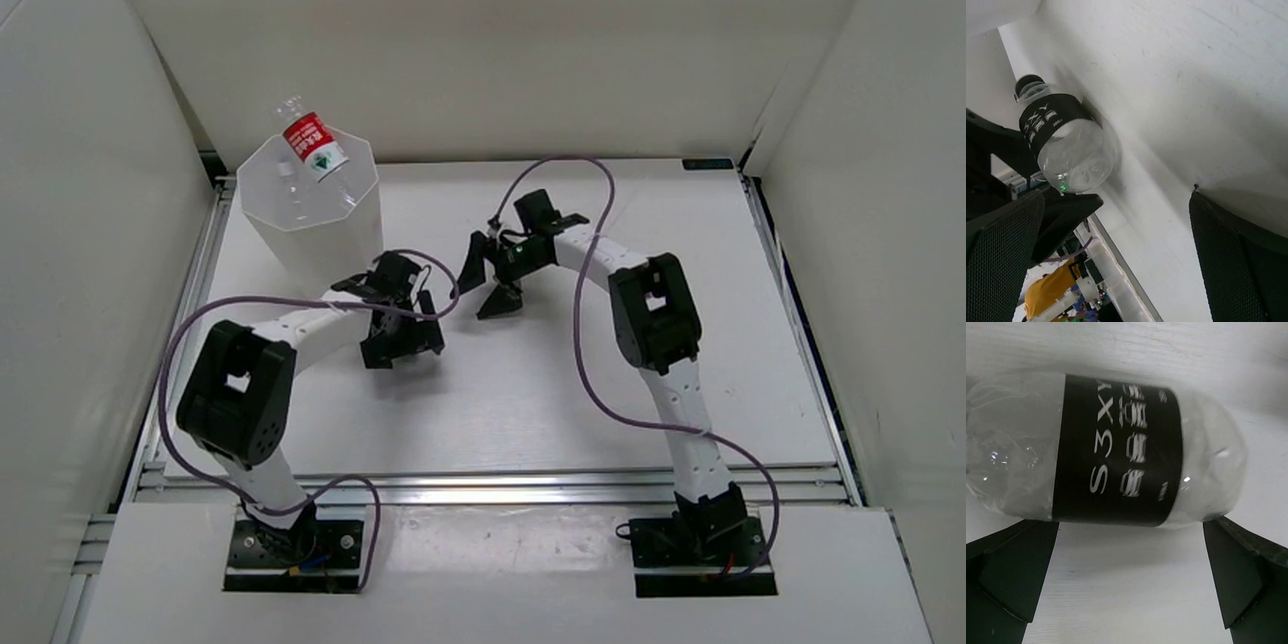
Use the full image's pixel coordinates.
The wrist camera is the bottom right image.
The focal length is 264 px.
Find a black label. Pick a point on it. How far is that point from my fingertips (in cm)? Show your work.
Where the fingertips would meet: at (1129, 515), depth: about 14.9 cm
Black label: at (1117, 449), depth: about 9.4 cm
Forward = object depth - fingertip depth = 9.4 - 14.9 = -5.5 cm
Right of the fingertips: about -0.2 cm
Down from the fingertips: about -2.9 cm
Total distance = sqrt(forward^2 + right^2 + down^2) = sqrt((-5.5)^2 + (-0.2)^2 + (-2.9)^2) = 6.2 cm
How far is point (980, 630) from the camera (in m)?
0.081
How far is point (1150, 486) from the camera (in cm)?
9.9
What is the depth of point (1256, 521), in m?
0.199
